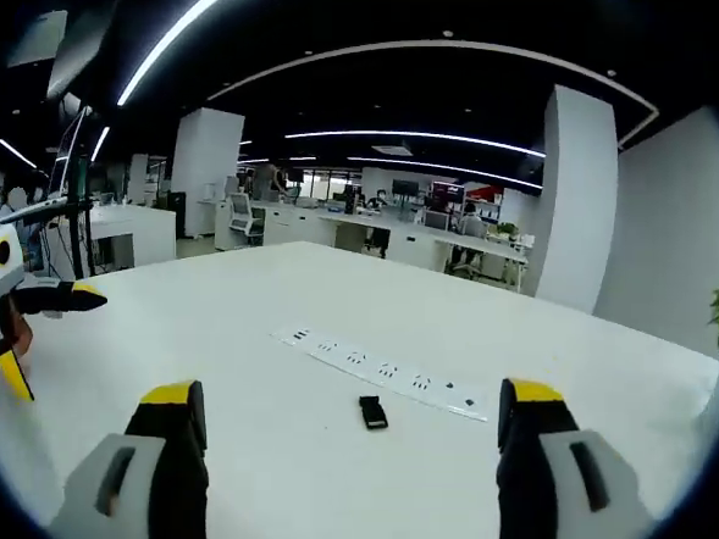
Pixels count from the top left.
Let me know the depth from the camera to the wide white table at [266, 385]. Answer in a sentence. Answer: The wide white table at [266, 385] is at a depth of 0.226 m.
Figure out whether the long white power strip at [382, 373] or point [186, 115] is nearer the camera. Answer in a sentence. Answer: Comparing point [186, 115] and the long white power strip at [382, 373], the smaller distance from the camera belongs to the long white power strip at [382, 373].
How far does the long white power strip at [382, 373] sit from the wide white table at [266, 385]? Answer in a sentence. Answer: The estimated distance from the long white power strip at [382, 373] to the wide white table at [266, 385] is 0.130 m.
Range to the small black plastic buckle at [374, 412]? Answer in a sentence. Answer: The small black plastic buckle at [374, 412] has a depth from the camera of 0.208 m.
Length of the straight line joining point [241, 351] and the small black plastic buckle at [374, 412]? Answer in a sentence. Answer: Point [241, 351] and the small black plastic buckle at [374, 412] sit about 0.170 m from each other.
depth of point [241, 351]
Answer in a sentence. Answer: Point [241, 351] sits 0.271 m from the camera.
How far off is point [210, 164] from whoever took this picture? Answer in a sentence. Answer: Along the camera's viewing axis, point [210, 164] is 3.825 m out.
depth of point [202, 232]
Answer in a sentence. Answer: From the viewpoint of this photo, point [202, 232] is 3.963 m away.
